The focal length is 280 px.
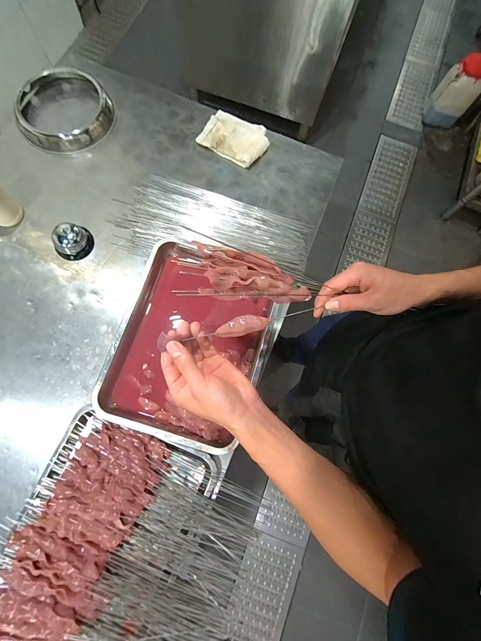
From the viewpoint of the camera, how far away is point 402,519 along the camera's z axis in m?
0.299

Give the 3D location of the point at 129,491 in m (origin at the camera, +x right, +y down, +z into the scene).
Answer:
(-0.188, 0.290, 0.456)

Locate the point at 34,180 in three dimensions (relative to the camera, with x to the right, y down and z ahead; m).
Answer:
(-0.488, -0.330, 0.650)

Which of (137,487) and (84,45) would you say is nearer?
(137,487)

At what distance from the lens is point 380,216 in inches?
64.67

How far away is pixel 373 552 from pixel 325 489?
0.066 m

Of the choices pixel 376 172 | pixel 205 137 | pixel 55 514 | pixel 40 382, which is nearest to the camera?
pixel 55 514

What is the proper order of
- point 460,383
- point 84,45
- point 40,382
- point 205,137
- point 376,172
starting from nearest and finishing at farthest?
point 460,383
point 40,382
point 205,137
point 376,172
point 84,45

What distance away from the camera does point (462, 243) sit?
5.629 feet

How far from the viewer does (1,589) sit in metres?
0.395

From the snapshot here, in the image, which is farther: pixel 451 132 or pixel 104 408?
pixel 451 132

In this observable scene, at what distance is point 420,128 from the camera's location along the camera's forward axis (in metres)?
1.824

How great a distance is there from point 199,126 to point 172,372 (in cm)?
70.8

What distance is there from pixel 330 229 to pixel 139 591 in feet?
5.526

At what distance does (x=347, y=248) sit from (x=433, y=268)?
0.598 meters

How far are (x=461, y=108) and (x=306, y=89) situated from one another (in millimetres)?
1149

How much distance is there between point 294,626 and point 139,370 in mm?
1478

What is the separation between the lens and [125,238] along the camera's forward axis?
627mm

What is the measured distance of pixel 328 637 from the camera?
121.0 centimetres

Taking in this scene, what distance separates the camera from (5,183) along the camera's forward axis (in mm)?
637

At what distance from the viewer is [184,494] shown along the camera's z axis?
487 mm

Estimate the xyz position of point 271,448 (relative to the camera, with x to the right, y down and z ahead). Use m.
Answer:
(0.033, 0.142, 0.303)

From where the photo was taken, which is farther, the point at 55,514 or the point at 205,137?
the point at 205,137
